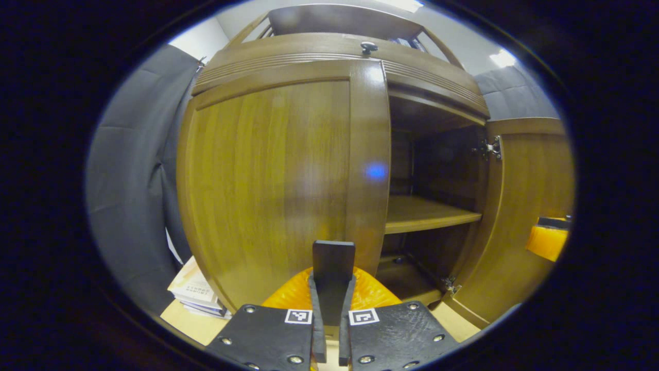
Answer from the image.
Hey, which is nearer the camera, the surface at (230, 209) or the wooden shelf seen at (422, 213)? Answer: the surface at (230, 209)
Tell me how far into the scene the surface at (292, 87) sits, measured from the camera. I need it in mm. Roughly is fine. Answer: about 129mm
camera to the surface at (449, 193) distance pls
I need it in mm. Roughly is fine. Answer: about 363mm
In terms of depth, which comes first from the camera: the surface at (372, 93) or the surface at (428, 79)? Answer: the surface at (372, 93)
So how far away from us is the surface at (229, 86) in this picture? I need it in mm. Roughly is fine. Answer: about 133mm
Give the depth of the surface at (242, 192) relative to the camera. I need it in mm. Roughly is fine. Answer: about 151mm
